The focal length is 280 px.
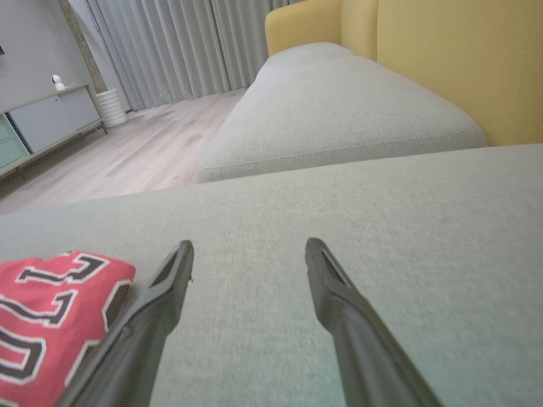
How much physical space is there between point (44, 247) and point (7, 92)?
2681 mm

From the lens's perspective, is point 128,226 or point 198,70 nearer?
point 128,226

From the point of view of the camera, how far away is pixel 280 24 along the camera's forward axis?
7.764 feet

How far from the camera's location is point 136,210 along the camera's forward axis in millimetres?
343

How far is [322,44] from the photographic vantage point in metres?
2.050

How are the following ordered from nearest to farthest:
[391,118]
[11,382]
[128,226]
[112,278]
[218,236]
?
[11,382]
[112,278]
[218,236]
[128,226]
[391,118]

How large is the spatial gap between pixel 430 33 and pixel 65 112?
262.9cm

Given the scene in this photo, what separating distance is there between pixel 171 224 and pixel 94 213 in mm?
155

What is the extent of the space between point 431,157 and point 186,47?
360.3 cm

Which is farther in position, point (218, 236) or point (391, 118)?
point (391, 118)

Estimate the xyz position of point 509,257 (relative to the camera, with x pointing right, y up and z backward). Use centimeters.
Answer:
(15.4, -3.5, -18.9)

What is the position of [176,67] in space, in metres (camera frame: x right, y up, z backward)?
(-1.145, 1.638, -3.397)

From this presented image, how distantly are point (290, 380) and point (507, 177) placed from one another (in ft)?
0.904

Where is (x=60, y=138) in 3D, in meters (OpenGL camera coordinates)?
(-1.732, 0.539, -2.173)

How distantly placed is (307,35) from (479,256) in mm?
2582

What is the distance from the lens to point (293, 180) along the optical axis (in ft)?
1.139

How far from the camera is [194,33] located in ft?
10.483

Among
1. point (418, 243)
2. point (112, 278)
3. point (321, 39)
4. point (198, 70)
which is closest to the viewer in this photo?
point (112, 278)

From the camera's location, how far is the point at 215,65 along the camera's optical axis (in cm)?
335.0

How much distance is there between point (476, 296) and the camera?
167mm

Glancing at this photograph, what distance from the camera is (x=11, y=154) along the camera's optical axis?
175.1 cm

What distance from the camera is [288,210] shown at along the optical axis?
27.6cm

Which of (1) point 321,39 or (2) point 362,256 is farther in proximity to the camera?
(1) point 321,39
